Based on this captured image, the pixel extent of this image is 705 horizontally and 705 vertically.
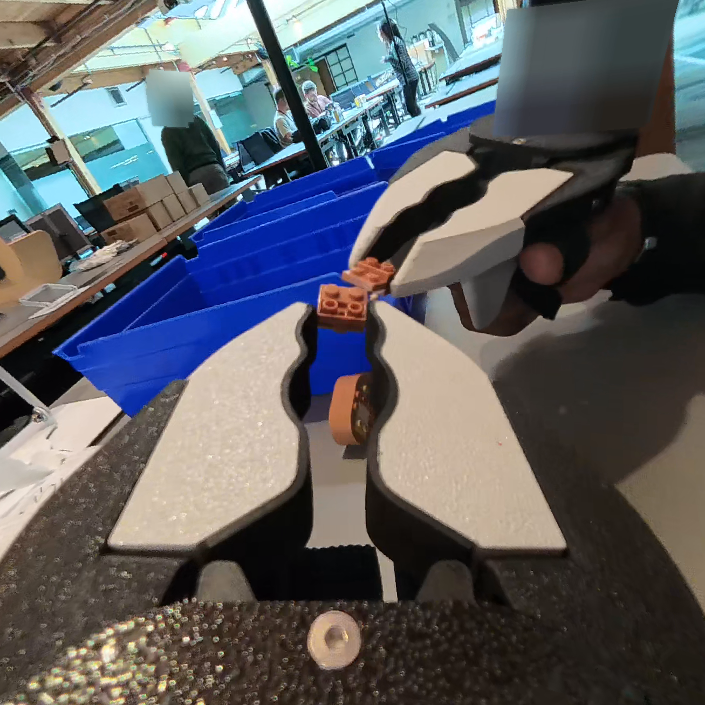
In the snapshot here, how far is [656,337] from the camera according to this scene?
0.881 ft

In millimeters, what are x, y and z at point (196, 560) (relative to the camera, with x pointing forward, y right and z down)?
(61, -22, 29)

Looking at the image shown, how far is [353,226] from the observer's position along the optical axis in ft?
1.52

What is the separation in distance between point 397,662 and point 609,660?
2.6cm

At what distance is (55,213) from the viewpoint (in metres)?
2.61

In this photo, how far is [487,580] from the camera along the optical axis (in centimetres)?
6.2

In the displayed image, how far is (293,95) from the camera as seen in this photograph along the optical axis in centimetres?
140.4

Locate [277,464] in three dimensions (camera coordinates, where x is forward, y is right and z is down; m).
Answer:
(0.075, -0.013, 0.019)

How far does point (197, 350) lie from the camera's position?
33.8cm

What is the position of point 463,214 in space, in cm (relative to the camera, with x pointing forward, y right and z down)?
(17.3, 4.4, -5.6)

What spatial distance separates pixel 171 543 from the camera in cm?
6.3

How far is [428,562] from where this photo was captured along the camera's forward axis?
6.9 centimetres

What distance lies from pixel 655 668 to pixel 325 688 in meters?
0.04

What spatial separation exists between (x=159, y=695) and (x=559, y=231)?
19.3 cm

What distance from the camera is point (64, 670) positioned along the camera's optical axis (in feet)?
0.15
